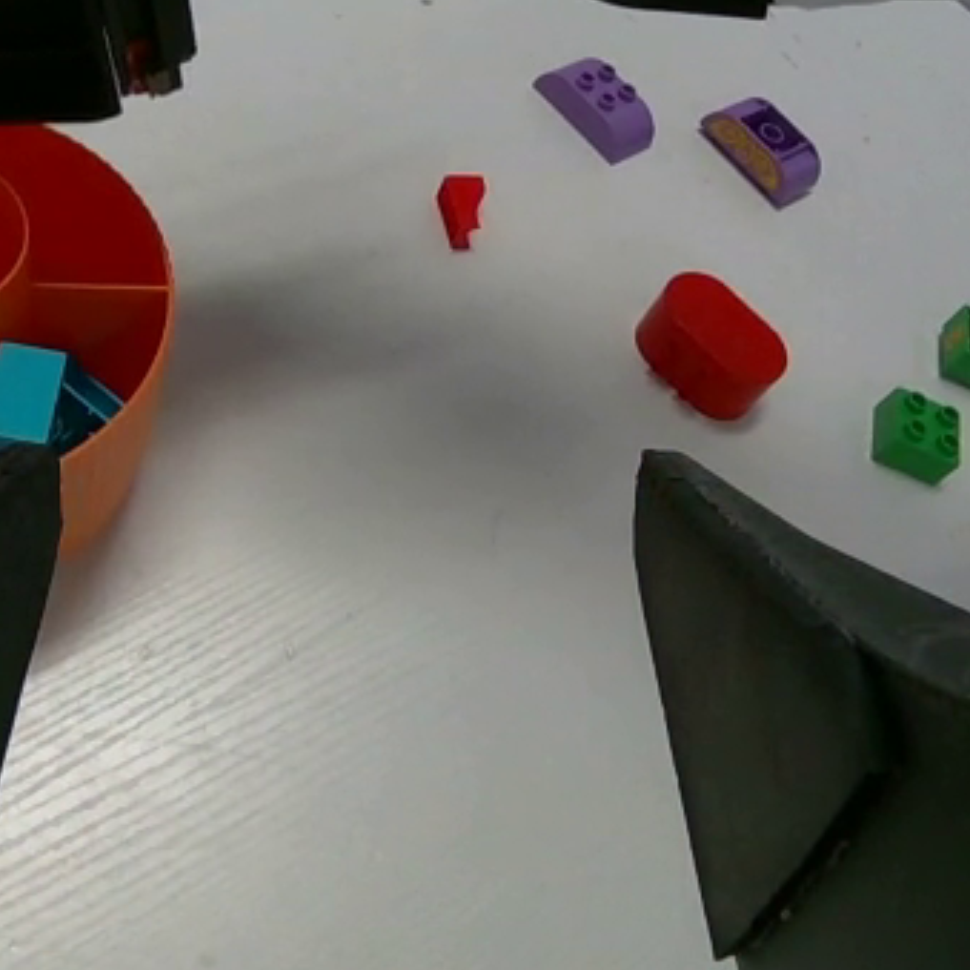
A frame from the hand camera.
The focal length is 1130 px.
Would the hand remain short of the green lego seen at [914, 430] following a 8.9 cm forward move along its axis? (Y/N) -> Y
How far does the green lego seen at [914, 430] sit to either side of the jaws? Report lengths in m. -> 0.242 m to the right, roughly.
